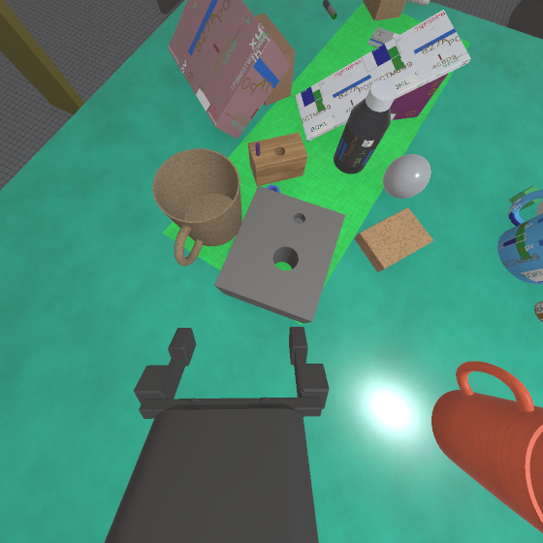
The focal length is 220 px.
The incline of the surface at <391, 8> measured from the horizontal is 90 deg.
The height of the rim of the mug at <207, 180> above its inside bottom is 7.4 cm.
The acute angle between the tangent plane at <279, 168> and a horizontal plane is 90 deg.
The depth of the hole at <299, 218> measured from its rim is 1.2 cm.
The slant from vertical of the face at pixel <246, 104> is 0 deg.
